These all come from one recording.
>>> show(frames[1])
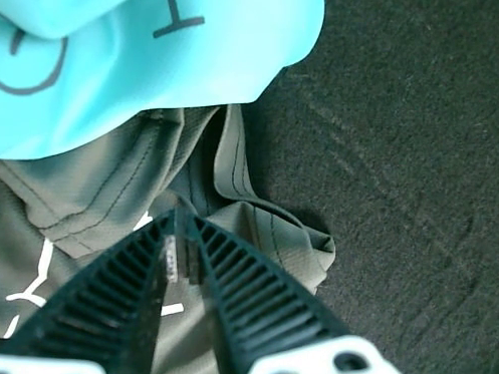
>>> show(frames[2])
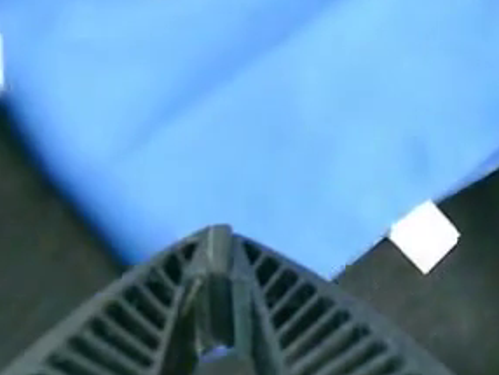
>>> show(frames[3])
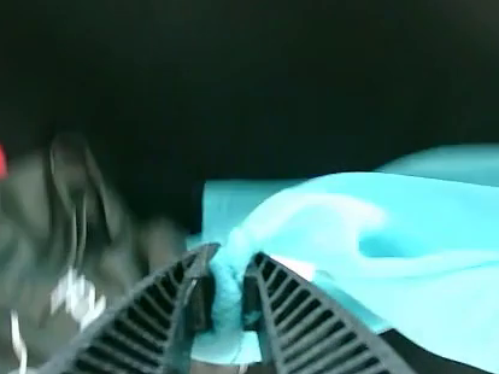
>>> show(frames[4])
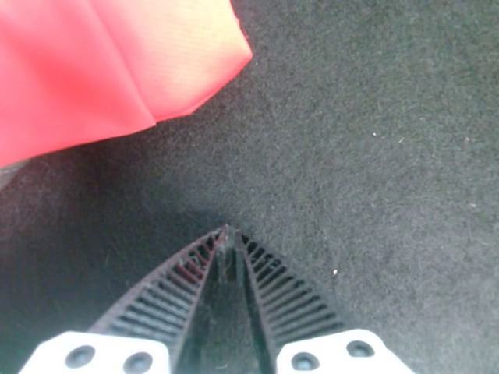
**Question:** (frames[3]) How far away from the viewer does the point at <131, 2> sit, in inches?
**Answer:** It's about 14.2 in away.

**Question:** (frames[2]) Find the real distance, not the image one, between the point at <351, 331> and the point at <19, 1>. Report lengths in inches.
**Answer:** About 5.3 in apart.

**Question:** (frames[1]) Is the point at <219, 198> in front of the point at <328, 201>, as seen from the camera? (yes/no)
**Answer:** yes

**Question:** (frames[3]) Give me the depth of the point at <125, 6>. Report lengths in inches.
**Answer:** 14.2 in, roughly.

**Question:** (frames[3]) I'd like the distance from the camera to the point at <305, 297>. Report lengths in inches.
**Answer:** I'd say 4.4 in.

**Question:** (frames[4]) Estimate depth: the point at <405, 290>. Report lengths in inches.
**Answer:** Close to 5.0 in.

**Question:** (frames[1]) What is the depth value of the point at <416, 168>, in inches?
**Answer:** About 9.8 in from the camera.

